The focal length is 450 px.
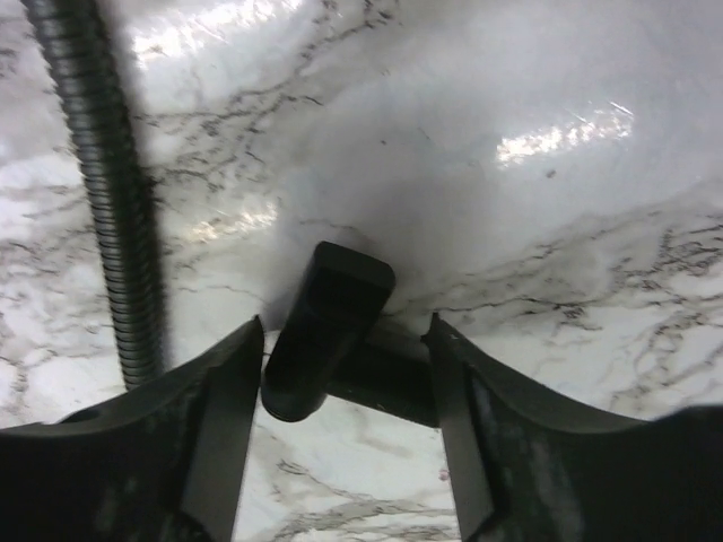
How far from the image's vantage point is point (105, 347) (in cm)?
16.8

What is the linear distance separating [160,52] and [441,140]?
0.07 m

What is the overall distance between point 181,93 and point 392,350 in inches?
4.03

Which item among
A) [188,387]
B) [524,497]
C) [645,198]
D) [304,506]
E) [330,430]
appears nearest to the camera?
[524,497]

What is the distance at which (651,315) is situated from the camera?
14.2 cm

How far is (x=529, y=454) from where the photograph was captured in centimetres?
6.1

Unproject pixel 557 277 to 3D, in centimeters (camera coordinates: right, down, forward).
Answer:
(6.0, 0.1, 13.7)

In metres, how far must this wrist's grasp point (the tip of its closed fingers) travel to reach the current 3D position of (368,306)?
0.03

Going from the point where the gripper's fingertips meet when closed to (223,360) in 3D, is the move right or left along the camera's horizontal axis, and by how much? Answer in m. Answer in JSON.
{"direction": "left", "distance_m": 0.028}

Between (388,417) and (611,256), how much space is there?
0.10 meters

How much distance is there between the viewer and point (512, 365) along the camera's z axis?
0.515 ft

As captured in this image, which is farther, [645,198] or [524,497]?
[645,198]

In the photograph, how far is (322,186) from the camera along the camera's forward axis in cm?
12.7

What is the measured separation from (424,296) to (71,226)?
0.12 metres

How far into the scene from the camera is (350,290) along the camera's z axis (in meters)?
0.12

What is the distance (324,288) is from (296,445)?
0.10 meters

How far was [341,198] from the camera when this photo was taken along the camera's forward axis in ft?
0.42

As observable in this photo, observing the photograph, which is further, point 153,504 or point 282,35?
point 282,35

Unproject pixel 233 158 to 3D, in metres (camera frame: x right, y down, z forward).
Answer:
(-0.037, -0.032, 0.125)

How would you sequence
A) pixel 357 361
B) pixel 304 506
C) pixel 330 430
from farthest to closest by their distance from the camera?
pixel 304 506
pixel 330 430
pixel 357 361

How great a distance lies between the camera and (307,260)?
141 millimetres

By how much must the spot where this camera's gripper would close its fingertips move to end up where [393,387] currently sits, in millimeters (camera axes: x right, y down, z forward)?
(16, 18, -3)

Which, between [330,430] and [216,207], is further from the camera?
[330,430]

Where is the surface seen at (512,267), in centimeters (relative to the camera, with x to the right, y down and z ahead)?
(4.5, -0.2, 13.6)

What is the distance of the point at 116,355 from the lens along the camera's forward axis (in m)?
0.17

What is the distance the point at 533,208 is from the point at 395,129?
45mm

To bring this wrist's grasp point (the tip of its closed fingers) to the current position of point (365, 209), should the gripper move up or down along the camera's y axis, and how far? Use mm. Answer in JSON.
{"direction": "up", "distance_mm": 38}
